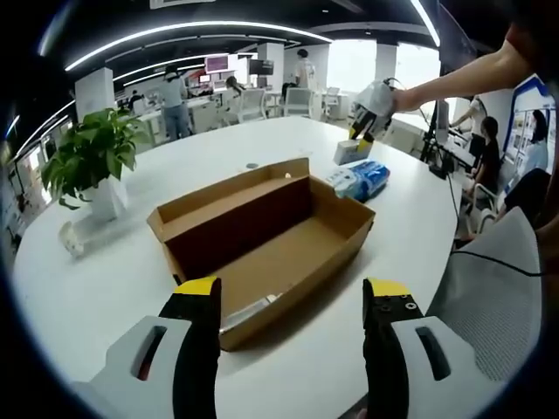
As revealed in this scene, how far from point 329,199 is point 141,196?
21.39 inches

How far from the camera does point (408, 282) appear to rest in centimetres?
25.9

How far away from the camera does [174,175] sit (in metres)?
0.55

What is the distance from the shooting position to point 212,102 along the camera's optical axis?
102.45 inches

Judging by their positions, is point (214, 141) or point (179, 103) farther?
point (179, 103)

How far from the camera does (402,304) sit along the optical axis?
0.07 metres

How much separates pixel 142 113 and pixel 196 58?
2778mm

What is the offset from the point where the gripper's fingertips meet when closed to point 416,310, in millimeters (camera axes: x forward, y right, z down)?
(-61, 66, 3)

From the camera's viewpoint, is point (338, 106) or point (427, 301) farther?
point (338, 106)

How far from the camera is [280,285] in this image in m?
0.27

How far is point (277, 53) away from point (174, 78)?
4.84m

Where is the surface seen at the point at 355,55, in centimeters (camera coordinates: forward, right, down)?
(380.3, 196.3, -424.7)

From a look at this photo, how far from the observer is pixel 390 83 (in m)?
0.31

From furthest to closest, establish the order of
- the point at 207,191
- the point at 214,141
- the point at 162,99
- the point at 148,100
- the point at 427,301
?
the point at 148,100, the point at 162,99, the point at 214,141, the point at 207,191, the point at 427,301

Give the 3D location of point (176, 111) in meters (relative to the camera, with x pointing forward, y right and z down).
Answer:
(2.062, -1.576, -1.307)

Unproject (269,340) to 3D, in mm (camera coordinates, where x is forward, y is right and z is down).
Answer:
(198, -24, 183)

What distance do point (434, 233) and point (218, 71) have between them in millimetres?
3567

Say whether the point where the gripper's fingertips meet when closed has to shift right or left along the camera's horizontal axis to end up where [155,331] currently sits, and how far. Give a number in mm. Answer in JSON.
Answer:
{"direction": "left", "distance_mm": 51}

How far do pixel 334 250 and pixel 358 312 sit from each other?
0.12 metres

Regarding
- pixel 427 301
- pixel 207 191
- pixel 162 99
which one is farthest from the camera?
pixel 162 99

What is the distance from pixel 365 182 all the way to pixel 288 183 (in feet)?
0.69

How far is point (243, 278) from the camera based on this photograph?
274 millimetres

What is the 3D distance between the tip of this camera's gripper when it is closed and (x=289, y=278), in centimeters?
16.7

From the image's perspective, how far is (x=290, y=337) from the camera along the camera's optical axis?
0.20m

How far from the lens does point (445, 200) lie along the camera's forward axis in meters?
0.46

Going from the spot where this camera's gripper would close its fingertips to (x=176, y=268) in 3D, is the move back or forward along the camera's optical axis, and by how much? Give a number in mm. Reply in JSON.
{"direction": "forward", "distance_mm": 78}

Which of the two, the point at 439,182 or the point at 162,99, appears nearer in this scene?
the point at 439,182
